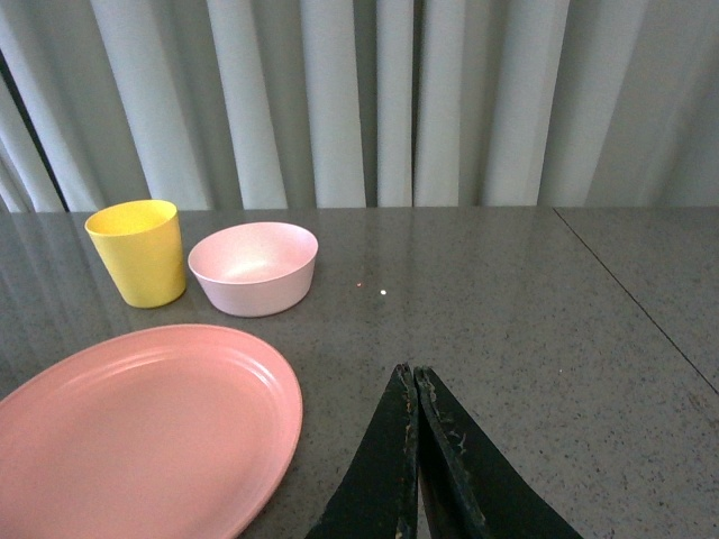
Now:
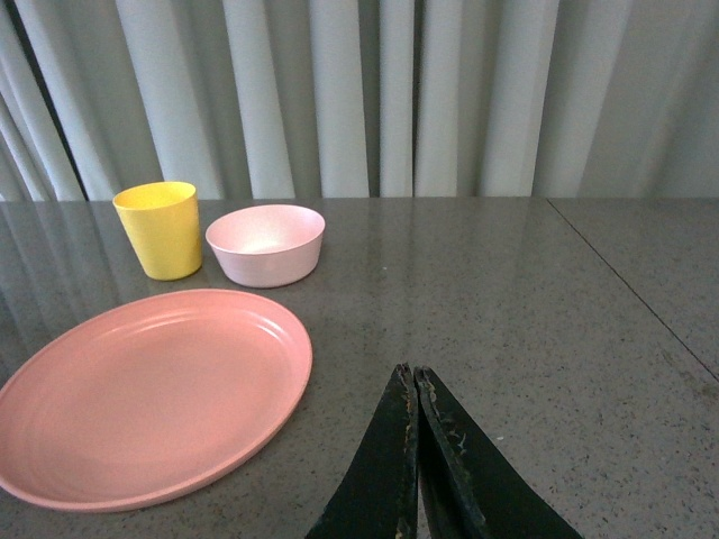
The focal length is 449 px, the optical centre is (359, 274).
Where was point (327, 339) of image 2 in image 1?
[320, 380]
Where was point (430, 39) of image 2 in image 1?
[431, 41]
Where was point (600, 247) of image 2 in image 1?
[613, 265]
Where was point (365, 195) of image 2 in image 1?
[362, 205]
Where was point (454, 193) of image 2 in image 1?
[456, 202]
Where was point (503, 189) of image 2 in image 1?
[508, 197]
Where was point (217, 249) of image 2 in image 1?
[200, 278]
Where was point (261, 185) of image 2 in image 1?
[251, 195]
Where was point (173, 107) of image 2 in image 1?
[156, 114]
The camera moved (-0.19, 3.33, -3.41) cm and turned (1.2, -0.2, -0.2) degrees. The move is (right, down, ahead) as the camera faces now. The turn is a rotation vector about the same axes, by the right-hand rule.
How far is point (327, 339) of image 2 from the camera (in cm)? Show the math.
In image 1: (320, 380)
Lens distortion: small
Corrected for the turn = (320, 380) rotated by (-1.2, 0.2, 0.2) degrees = (321, 390)
Disparity in y = 390 − 339 = 51 px
Pixels from centre = 390 − 274 = 116 px
Depth = (focal length × move down − pixels from centre × move ahead) ÷ disparity = (449 × 3.33 − 116 × (-3.41)) ÷ 51 = (1495.17 − (-395.56)) ÷ 51 = 1890.73 ÷ 51 = 37.1 cm
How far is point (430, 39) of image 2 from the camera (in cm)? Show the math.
In image 1: (431, 41)
Lens distortion: small
Corrected for the turn = (431, 41) rotated by (-1.2, 0.2, 0.2) degrees = (433, 53)
Disparity in y = 53 − 39 = 14 px
Pixels from centre = 53 − 274 = -221 px
Depth = (focal length × move down − pixels from centre × move ahead) ÷ disparity = (449 × 3.33 − (-221) × (-3.41)) ÷ 14 = (1495.17 − 753.61) ÷ 14 = 741.56 ÷ 14 = 53.0 cm
